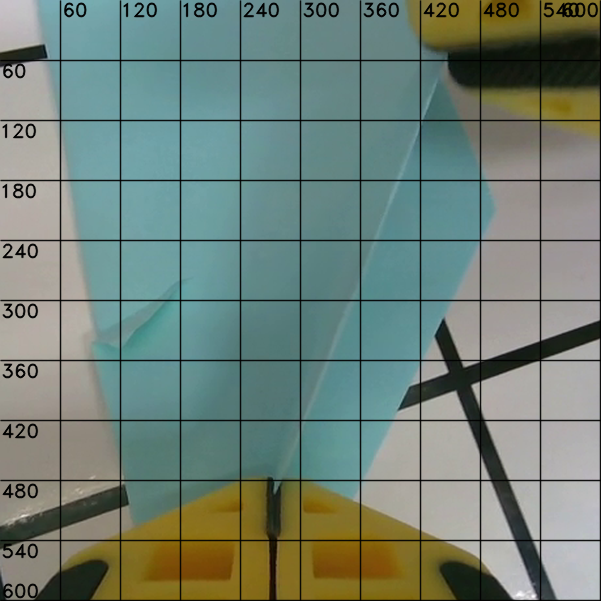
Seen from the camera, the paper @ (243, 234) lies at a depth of 0.113 m.
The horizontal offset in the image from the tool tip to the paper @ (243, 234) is 0.007 m left.
